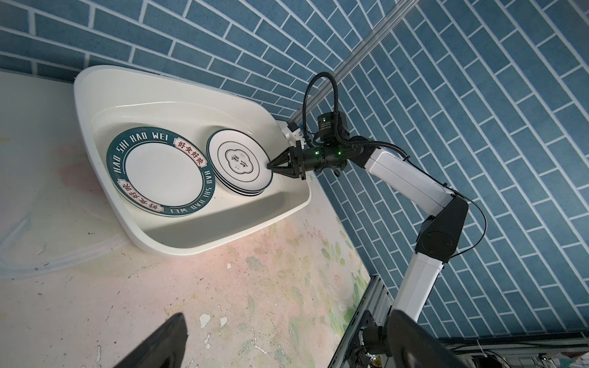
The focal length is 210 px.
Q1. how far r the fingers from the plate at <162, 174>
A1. roughly 38 centimeters

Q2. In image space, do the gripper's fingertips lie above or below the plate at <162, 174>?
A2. below

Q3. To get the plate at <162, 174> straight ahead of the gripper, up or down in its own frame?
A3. down

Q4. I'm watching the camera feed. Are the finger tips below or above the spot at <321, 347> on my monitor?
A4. above

